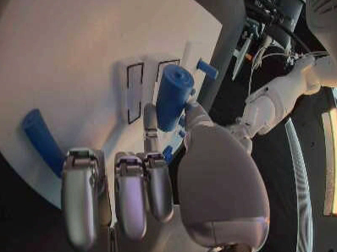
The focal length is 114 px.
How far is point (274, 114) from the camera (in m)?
0.263
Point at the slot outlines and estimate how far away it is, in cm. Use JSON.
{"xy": [134, 91], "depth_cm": 10.7}
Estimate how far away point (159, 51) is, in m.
0.119
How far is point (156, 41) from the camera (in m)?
0.109
